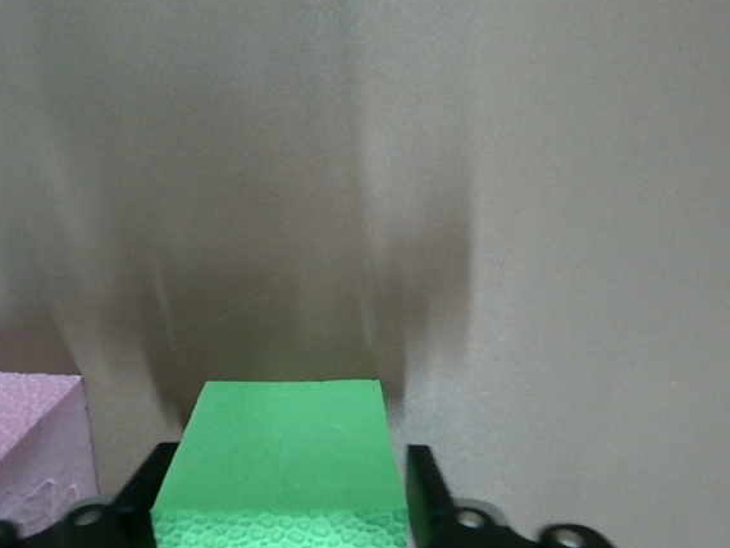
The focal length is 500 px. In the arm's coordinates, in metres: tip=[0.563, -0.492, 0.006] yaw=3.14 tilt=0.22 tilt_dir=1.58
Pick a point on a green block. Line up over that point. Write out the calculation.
Green block: at (282, 501)
Spot straight below the gripper: (295, 456)
Gap right in the image ≈ 0.001 m
Gap up in the image ≈ 0.028 m (measured in the arm's xy plane; from this camera angle, the point appears below the landing spot)
Image right, in the arm's axes = (cos(yaw), sin(yaw)) = (cos(3.14), sin(3.14)) = (-1.000, 0.002)
Image up, in the arm's axes = (-sin(yaw), cos(yaw)) = (-0.002, -1.000)
Move = gap right · image right + gap up · image up = 0.001 · (-1.000, 0.002) + 0.028 · (-0.002, -1.000) = (-0.001, -0.028) m
New position = tip + move = (0.563, -0.492) + (-0.001, -0.028) = (0.562, -0.520) m
Length of the move = √((-0.001)² + (-0.028)²) = 0.028 m
Already lined up (within 0.02 m)? 0.028 ≥ 0.02, so no
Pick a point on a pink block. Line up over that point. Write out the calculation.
Pink block: at (0, 439)
Spot straight below the gripper: (295, 456)
Gap right in the image ≈ -0.078 m
Gap up in the image ≈ 0.032 m
Image right, in the arm's axes = (cos(yaw), sin(yaw)) = (cos(3.14), sin(3.14)) = (-1.000, 0.002)
Image up, in the arm's axes = (-sin(yaw), cos(yaw)) = (-0.002, -1.000)
Move = gap right · image right + gap up · image up = -0.078 · (-1.000, 0.002) + 0.032 · (-0.002, -1.000) = (0.078, -0.032) m
New position = tip + move = (0.563, -0.492) + (0.078, -0.032) = (0.641, -0.524) m
Length of the move = √(0.078² + (-0.032)²) = 0.084 m
Already lined up (within 0.02 m)? 0.084 ≥ 0.02, so no
